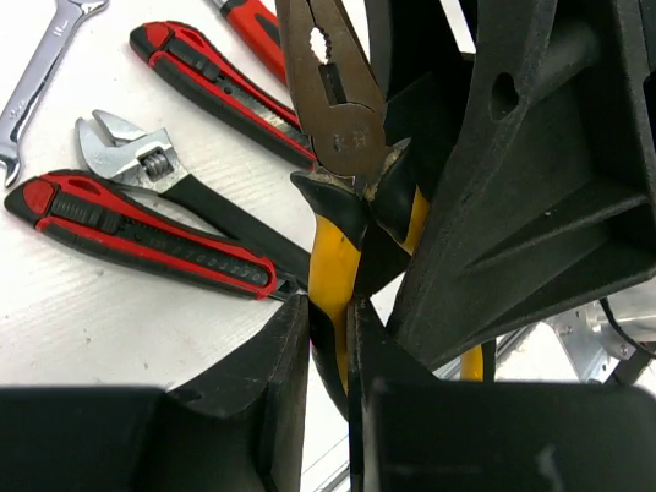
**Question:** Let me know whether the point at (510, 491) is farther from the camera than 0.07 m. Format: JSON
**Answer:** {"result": false}

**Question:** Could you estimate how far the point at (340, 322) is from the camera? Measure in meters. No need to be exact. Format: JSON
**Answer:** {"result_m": 0.14}

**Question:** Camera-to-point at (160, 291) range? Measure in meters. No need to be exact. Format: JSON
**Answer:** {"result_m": 0.28}

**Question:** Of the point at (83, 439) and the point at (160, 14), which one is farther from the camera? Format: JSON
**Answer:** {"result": "point at (160, 14)"}

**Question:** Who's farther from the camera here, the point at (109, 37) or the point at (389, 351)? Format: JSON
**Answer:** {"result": "point at (109, 37)"}

